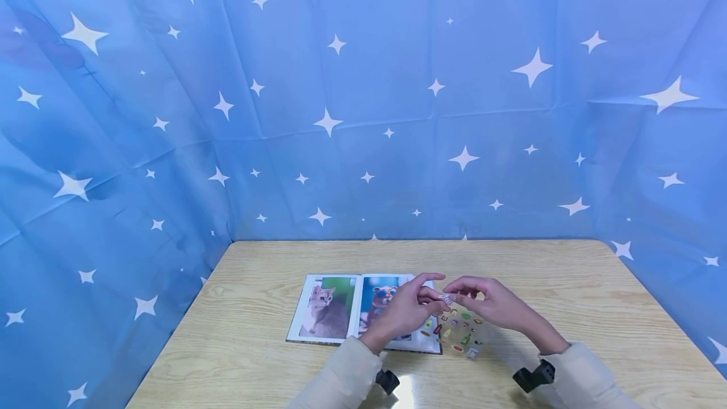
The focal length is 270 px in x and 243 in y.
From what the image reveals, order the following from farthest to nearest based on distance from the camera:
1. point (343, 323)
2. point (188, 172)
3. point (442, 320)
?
point (188, 172)
point (343, 323)
point (442, 320)

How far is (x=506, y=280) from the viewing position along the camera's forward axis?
0.599m

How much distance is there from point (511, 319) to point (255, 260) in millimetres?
607

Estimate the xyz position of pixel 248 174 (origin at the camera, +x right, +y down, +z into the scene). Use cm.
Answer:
(-26.2, -8.0, 65.4)

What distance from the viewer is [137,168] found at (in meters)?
0.536

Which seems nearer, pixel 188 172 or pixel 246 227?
pixel 188 172

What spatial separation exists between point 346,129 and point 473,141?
267 millimetres

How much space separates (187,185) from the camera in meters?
0.643

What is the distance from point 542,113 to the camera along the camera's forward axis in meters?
0.499

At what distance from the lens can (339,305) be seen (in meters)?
0.583

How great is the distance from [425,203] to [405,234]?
119 millimetres

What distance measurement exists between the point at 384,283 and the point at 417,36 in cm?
54.0

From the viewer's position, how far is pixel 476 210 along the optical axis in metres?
0.656

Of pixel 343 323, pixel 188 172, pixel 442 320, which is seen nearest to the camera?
pixel 442 320

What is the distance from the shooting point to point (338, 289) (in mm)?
620

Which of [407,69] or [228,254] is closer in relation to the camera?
[407,69]

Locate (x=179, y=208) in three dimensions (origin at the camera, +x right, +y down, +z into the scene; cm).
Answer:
(-41.0, 1.0, 62.4)

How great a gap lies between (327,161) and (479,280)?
1.339ft

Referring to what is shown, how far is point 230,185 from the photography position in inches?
27.39

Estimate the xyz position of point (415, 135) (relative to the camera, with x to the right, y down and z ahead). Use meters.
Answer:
(0.125, -0.160, 0.563)

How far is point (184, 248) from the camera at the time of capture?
63.7 cm

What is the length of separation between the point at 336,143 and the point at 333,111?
7.6 centimetres

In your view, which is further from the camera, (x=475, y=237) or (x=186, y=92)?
(x=475, y=237)
